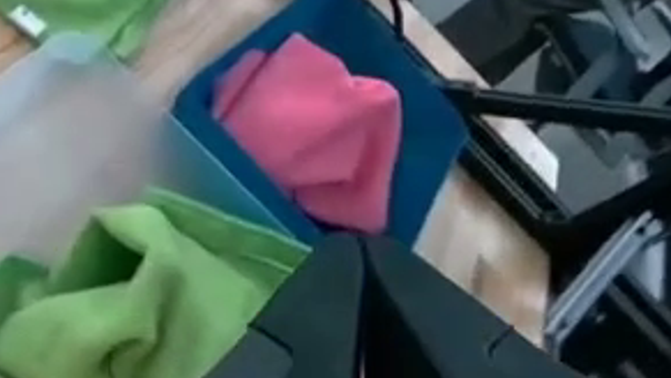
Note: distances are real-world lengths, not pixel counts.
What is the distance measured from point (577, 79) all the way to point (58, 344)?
7.157 feet

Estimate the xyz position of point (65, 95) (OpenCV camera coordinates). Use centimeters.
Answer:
(-17.1, -5.9, 46.2)

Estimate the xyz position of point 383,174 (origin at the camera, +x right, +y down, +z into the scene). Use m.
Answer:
(0.034, -0.011, 0.544)

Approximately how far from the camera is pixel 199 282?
0.334 m

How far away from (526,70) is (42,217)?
2.258m

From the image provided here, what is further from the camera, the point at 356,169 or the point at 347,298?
the point at 356,169

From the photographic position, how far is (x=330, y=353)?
0.230 feet

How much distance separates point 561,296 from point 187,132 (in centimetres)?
43.6

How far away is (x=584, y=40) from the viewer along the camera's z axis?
2.299 m

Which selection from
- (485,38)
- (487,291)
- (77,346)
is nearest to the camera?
(77,346)

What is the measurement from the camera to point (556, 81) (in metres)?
2.358

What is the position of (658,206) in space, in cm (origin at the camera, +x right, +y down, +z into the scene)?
(31.0, 1.6, 73.5)

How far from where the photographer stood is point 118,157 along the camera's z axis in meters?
0.469

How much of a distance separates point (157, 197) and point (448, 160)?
0.961 ft

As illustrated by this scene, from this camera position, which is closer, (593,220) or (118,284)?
(118,284)

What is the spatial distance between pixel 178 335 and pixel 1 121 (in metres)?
0.186

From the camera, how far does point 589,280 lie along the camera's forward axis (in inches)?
28.76

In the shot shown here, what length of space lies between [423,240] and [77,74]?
33.3 cm

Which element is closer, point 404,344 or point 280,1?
point 404,344

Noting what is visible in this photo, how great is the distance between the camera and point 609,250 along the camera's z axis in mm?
737

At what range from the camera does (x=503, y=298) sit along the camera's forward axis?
0.697 meters

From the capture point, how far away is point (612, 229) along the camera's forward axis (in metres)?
0.756

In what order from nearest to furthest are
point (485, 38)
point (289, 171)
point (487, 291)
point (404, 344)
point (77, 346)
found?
point (404, 344)
point (77, 346)
point (289, 171)
point (487, 291)
point (485, 38)
